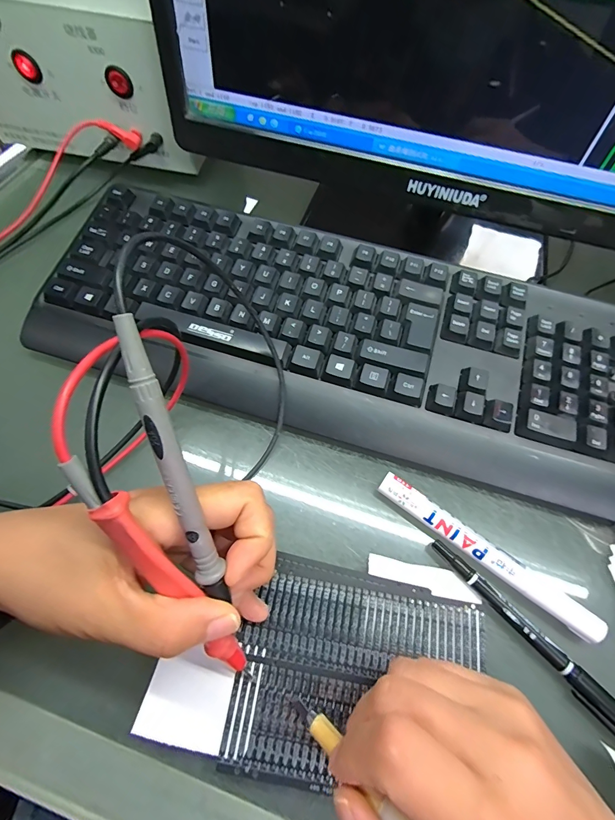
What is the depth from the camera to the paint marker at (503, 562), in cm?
22.6
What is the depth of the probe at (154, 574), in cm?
16.1
